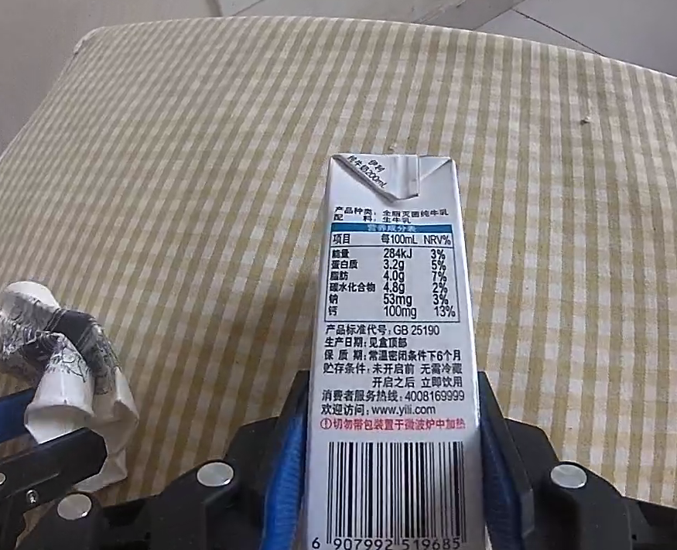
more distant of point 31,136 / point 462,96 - point 31,136
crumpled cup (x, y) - 59,367
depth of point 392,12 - 757 millimeters
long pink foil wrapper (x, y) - long pink foil wrapper not visible
